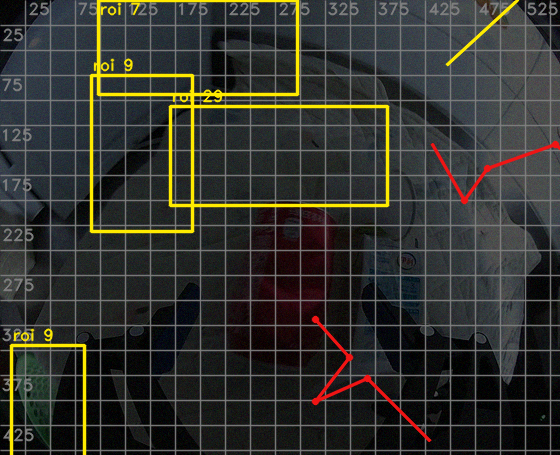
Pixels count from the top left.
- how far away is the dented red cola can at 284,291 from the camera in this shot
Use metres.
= 0.119
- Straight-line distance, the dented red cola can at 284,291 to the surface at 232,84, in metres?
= 0.360
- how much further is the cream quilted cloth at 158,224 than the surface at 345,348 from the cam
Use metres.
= 0.050
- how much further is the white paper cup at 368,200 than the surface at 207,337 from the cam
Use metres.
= 0.024
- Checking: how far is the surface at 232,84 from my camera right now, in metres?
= 0.317
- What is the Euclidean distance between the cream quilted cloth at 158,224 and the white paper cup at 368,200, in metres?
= 0.195
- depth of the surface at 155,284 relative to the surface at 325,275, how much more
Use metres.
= 0.029
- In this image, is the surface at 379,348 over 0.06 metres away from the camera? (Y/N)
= Y
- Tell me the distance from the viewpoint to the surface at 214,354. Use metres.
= 0.142
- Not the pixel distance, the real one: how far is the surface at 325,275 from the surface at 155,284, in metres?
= 0.141
